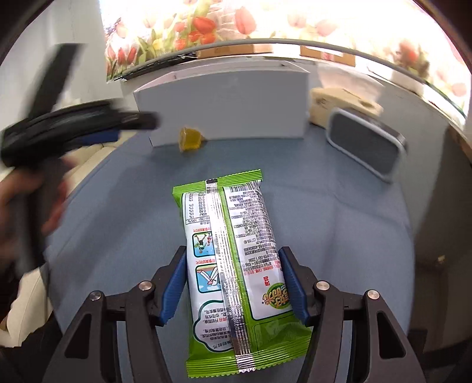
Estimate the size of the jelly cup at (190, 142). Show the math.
True span ≈ 3.8 cm
Edges: (190, 151), (192, 128)
Span in the image = √((192 − 190)² + (151 − 128)²) = 23 px
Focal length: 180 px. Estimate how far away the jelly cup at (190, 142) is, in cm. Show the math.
Distance from the camera = focal length × true span / span in the image = 180 × 3.8 / 23 = 29.7 cm
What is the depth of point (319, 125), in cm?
31.3
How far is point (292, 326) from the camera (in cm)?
8.2
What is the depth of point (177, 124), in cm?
28.6
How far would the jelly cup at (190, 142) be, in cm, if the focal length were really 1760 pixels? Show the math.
Distance from the camera = focal length × true span / span in the image = 1760 × 3.8 / 23 = 290.8 cm
